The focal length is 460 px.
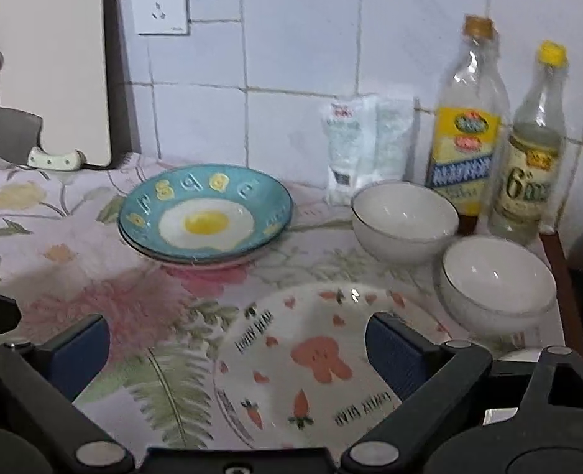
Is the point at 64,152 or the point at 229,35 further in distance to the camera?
the point at 64,152

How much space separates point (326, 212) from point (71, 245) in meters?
0.327

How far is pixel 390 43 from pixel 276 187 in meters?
0.229

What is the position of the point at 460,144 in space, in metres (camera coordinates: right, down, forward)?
(0.195, -0.103, 0.500)

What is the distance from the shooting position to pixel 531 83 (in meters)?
0.489

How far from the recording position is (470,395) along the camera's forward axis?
7.9 centimetres

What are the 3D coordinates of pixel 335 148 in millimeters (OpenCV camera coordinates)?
(56, -109, 571)

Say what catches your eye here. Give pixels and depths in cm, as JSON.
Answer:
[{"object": "blue fried-egg plate", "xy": [205, 216], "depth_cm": 56.0}, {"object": "cutting board", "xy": [51, 51], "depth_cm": 62.0}, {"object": "cleaver", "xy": [27, 142], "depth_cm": 69.4}, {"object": "white rabbit plate", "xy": [306, 370], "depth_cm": 38.4}]

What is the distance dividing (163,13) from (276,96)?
0.200 metres

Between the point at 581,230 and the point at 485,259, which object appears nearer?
the point at 485,259

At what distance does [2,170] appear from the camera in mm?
681

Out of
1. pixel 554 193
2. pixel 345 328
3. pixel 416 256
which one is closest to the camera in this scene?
pixel 345 328

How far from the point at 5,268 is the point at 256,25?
1.453ft

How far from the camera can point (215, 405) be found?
13.97 inches

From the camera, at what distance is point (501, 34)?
1.548ft

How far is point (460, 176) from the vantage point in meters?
0.521

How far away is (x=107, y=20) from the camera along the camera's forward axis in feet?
1.918

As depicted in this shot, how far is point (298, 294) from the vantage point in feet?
1.412
